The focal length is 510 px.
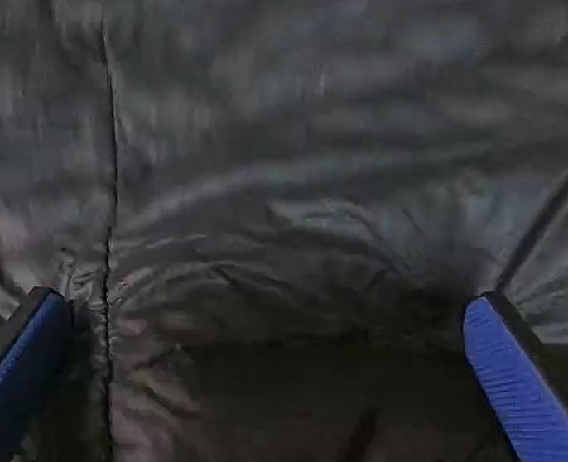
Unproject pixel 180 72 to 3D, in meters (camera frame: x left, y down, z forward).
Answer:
(0.039, -0.058, 0.181)

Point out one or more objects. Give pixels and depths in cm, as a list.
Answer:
- black puffer jacket (307, 95): 17.7 cm

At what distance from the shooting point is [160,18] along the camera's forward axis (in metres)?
0.19

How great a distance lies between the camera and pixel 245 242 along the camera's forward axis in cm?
15.4

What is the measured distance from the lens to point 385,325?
146 mm

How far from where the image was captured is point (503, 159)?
16.2 centimetres

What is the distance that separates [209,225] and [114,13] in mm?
107

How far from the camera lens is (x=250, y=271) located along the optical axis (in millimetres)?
150

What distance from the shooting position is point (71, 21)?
185 millimetres

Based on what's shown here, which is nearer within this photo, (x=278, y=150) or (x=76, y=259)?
(x=76, y=259)

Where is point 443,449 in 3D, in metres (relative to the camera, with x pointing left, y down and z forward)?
(-0.047, 0.066, 0.137)

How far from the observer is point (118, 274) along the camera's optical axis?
146mm

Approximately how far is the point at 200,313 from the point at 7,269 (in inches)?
2.40

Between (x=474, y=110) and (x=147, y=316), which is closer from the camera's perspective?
(x=147, y=316)

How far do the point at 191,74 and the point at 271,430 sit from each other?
126 millimetres

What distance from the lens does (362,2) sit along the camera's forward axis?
0.648ft

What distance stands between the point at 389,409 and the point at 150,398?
6.7cm
